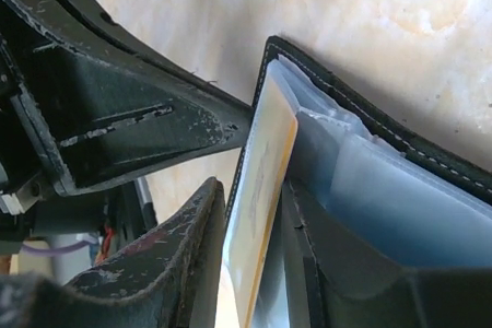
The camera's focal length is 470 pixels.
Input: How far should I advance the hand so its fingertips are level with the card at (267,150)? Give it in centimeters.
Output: Roughly 1.5 cm.
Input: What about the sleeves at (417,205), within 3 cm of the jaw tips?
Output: No.
